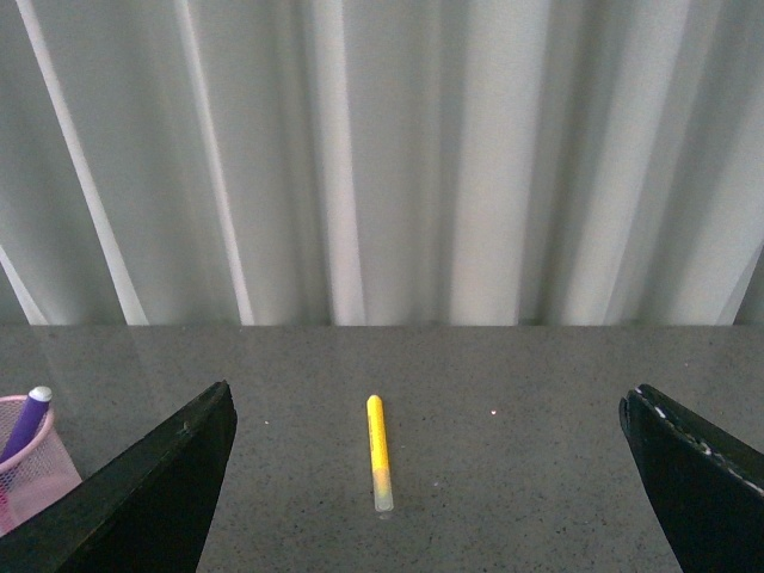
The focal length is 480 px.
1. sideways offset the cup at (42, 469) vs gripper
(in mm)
270 mm left
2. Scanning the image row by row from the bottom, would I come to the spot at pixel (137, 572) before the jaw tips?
yes
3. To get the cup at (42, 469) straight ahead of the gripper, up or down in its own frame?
down
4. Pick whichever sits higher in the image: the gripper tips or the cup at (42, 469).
the gripper tips
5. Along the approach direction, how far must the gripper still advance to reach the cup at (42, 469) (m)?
approximately 0.168 m
